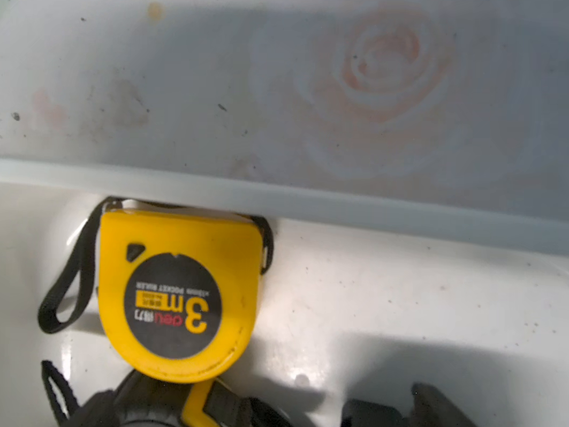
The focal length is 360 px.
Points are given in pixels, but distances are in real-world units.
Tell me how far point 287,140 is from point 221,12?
0.166ft

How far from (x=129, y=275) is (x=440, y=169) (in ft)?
0.382

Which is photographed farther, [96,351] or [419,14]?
[96,351]

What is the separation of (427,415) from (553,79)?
111 millimetres

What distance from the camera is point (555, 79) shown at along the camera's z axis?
12.9 cm

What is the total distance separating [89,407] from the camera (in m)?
0.083

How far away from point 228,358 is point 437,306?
8.0 cm

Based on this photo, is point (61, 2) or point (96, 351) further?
point (96, 351)

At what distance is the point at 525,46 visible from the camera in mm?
128

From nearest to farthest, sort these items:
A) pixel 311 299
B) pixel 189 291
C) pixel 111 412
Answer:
pixel 111 412
pixel 189 291
pixel 311 299

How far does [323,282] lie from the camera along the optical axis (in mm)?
145

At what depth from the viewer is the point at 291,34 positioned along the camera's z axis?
130 millimetres

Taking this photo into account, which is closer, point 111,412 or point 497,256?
point 111,412

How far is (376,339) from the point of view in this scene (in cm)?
14.9

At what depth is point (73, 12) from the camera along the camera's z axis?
13.2 centimetres

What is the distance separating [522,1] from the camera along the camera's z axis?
125mm

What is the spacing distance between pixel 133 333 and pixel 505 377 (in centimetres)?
13.9

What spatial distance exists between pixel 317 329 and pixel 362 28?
0.353 feet

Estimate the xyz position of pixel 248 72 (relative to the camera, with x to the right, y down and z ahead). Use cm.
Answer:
(-1.4, -5.0, 13.3)

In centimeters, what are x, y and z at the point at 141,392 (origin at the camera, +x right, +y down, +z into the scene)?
(-5.1, 5.9, 12.7)

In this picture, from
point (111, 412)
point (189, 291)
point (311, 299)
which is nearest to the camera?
point (111, 412)

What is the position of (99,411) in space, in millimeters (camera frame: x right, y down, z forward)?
(-45, 44, 84)

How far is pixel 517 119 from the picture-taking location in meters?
0.132
